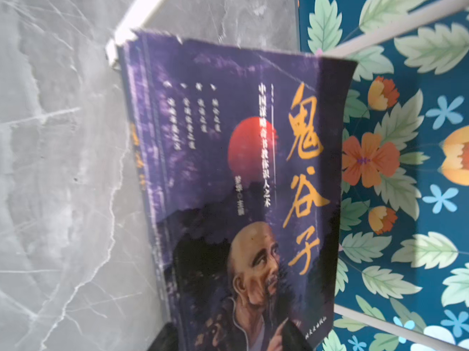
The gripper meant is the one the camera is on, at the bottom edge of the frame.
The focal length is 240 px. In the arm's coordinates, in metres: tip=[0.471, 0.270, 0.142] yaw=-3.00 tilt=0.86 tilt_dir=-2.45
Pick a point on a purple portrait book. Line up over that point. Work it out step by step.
Purple portrait book: at (240, 176)
Going straight down, the gripper lands at: (176, 303)
Error right in the image ≈ 0.038 m
Error up in the image ≈ 0.058 m
Image right, in the arm's axes = (cos(yaw), sin(yaw)) = (cos(-3.00), sin(-3.00)) = (-0.990, -0.141)
Image up, in the arm's axes = (-sin(yaw), cos(yaw)) = (0.141, -0.990)
Move = error right * image right + error up * image up = 0.038 * (-0.990, -0.141) + 0.058 * (0.141, -0.990) = (-0.029, -0.063) m
Goal = tip + move = (0.471, 0.270) + (-0.029, -0.063) = (0.442, 0.207) m
Distance to move = sqrt((-0.029)^2 + (-0.063)^2) = 0.069 m
Lined up already (within 0.02 m)? 0.069 >= 0.02, so no
